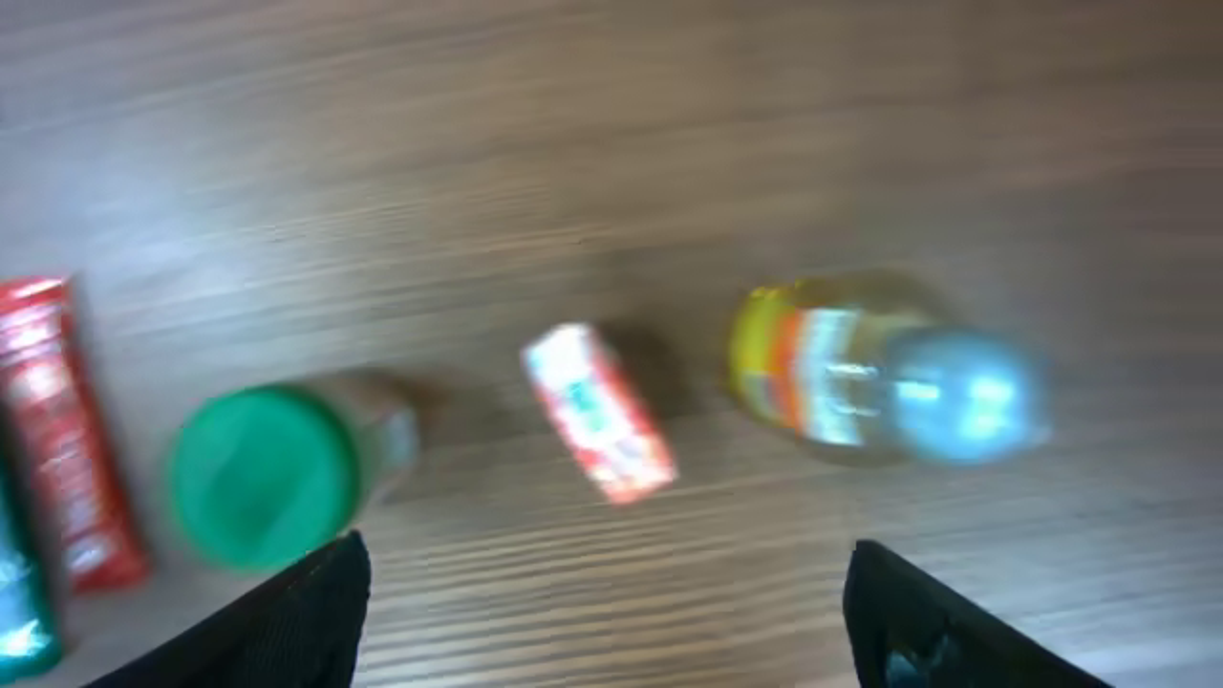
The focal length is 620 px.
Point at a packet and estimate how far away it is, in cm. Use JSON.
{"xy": [602, 438], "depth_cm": 24.6}
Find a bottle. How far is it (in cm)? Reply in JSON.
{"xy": [870, 373], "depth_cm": 15.1}
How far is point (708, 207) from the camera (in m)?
0.293
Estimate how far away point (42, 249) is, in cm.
29.7
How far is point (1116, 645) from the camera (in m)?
0.299
